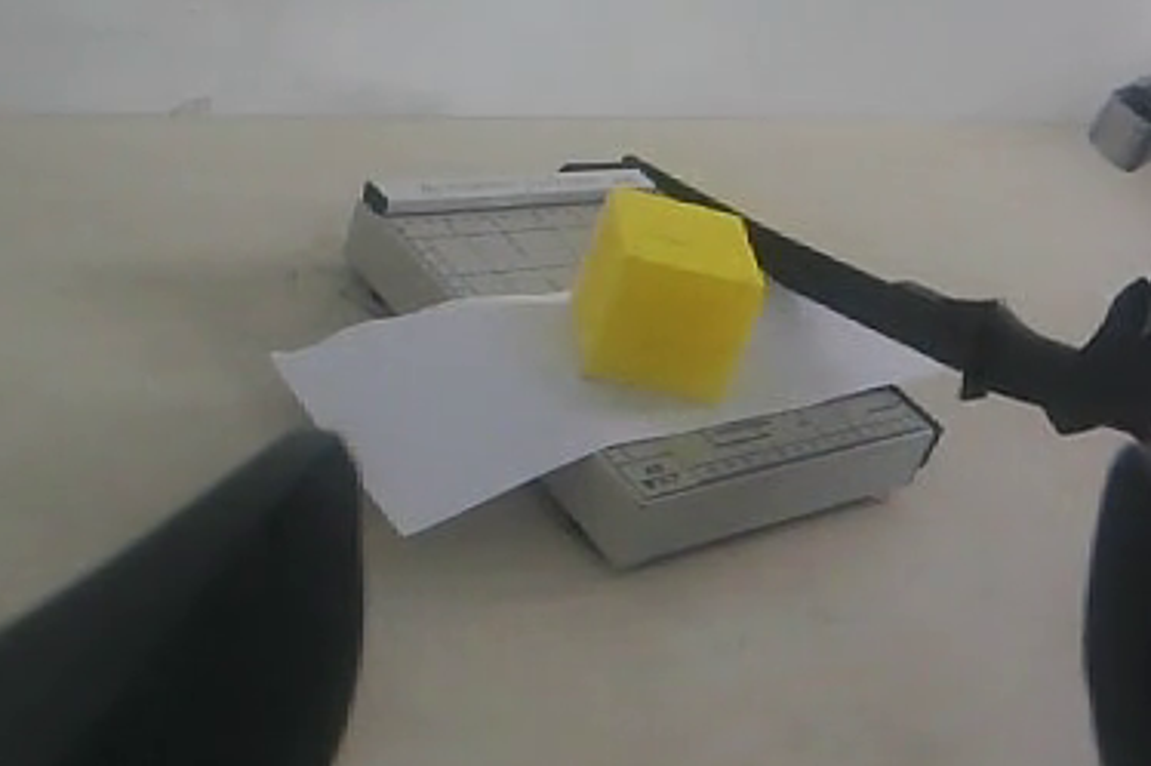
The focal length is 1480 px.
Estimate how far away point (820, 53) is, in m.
1.052
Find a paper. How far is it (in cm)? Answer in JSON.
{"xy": [460, 404], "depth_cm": 57.4}
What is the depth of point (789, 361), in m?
0.677
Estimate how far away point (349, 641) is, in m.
0.116
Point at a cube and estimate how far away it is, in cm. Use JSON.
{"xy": [672, 281], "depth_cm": 59.4}
